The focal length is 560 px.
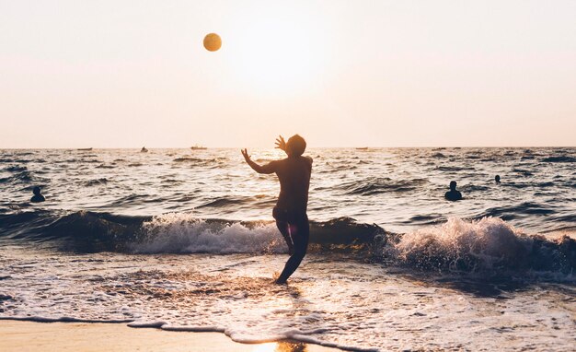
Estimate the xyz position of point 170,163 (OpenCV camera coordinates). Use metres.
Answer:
(-12.99, -1.38, 62.06)

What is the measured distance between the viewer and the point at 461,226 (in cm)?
1141

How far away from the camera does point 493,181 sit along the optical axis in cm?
3142

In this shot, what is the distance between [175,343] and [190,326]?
61 centimetres

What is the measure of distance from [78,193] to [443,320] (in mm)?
23159

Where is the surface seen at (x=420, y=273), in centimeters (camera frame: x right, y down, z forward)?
(238, 174, 1002)

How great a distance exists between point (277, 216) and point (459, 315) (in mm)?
3024

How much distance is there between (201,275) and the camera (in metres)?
9.74

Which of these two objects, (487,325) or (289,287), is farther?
(289,287)

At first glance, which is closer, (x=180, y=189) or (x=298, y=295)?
(x=298, y=295)

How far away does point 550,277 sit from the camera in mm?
9484

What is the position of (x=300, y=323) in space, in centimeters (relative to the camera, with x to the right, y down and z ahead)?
(14, 170, 645)

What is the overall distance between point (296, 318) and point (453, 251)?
508 centimetres

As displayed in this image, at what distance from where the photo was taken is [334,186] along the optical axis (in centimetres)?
2781

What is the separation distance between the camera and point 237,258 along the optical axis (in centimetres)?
1183

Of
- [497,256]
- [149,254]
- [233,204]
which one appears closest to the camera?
[497,256]

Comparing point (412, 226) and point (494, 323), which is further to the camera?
point (412, 226)

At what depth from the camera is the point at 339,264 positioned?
11.1 metres

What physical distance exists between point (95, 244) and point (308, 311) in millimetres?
9147

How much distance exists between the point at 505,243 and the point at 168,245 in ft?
25.0

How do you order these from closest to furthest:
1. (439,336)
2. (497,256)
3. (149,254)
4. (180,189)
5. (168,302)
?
(439,336), (168,302), (497,256), (149,254), (180,189)

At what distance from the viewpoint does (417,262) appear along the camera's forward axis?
35.6 ft

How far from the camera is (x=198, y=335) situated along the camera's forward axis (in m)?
6.13
